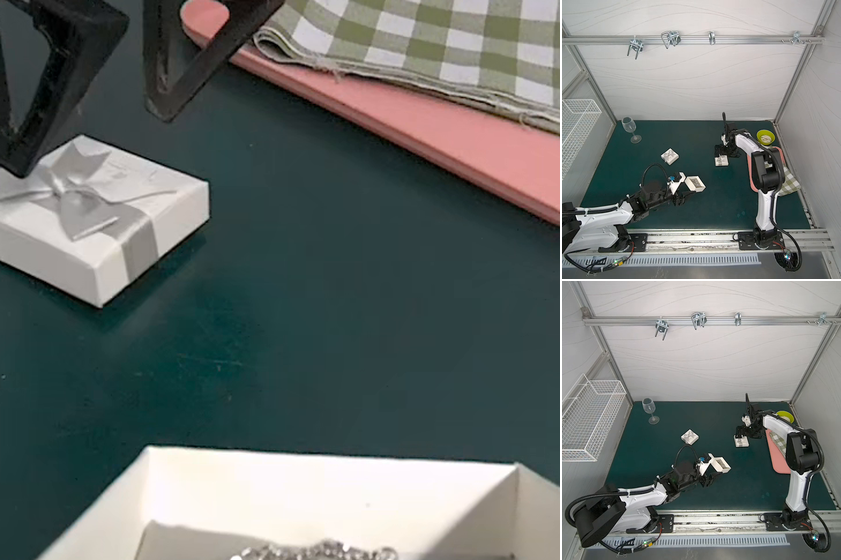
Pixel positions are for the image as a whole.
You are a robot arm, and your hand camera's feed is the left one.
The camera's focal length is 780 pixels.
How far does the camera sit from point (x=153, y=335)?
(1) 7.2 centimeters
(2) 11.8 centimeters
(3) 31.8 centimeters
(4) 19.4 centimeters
3
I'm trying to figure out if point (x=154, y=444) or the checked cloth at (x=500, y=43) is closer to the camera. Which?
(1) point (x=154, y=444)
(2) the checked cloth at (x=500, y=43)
1
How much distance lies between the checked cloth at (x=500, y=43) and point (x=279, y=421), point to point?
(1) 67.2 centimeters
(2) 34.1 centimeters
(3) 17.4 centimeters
2
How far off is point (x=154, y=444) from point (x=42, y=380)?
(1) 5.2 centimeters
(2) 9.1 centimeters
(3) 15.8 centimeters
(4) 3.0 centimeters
1
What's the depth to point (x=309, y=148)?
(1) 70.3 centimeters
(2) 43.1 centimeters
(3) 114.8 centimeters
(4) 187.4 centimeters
2
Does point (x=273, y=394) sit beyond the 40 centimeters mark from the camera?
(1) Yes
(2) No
2
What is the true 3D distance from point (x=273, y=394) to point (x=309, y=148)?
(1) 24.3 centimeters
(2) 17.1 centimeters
2
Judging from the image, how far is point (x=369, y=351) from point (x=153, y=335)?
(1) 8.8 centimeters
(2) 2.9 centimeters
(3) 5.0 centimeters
1
